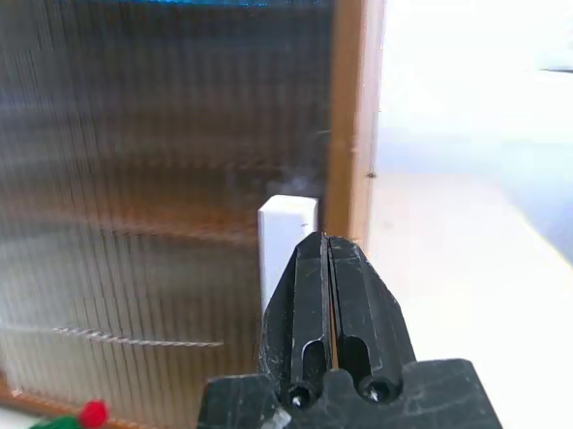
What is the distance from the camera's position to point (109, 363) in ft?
0.782

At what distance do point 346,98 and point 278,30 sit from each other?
40 mm

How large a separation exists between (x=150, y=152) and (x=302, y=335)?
137 millimetres

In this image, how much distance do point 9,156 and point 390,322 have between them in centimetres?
21.5

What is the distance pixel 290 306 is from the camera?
7.9 centimetres

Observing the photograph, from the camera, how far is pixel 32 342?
0.237 metres

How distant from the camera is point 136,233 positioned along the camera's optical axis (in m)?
0.193

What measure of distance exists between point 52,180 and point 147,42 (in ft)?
0.297

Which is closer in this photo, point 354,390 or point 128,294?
point 354,390

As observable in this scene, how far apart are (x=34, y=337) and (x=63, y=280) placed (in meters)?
0.049

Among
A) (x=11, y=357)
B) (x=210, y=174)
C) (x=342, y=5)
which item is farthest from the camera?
(x=11, y=357)

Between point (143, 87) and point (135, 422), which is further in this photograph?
point (135, 422)

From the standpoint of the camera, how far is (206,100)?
0.162m

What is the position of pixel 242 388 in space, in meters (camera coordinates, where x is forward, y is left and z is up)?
(0.060, 0.007, -0.028)

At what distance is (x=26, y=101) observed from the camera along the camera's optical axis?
18.4cm

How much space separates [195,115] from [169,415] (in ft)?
0.620

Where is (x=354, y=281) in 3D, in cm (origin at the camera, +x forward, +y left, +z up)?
(8.3, -1.5, -1.5)

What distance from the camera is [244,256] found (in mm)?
181

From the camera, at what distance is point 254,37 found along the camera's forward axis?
0.153 m

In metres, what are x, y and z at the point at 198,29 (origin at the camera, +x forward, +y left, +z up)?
(0.157, 0.036, 0.077)

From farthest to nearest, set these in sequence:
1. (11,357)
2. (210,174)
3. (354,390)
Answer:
(11,357) > (210,174) > (354,390)

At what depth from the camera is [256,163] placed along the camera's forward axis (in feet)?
0.539
